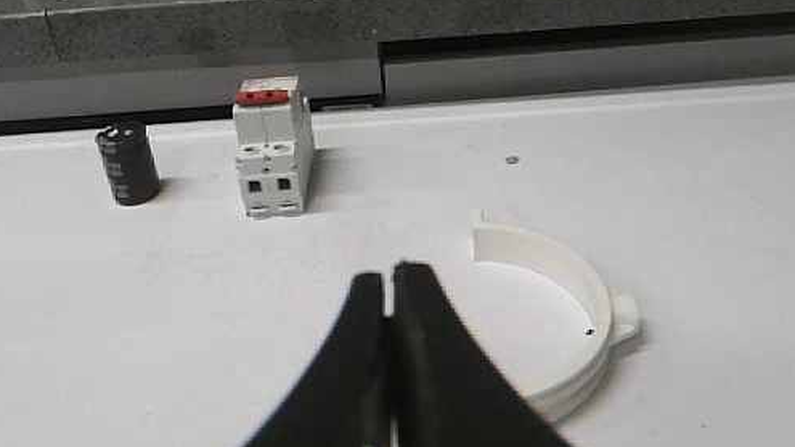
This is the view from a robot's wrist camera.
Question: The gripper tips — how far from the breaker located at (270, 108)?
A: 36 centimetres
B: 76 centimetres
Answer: A

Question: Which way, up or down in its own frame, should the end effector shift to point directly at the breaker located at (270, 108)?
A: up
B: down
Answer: B

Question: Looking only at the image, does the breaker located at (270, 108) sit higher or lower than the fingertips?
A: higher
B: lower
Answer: A

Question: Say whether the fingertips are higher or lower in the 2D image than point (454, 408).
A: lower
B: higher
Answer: B

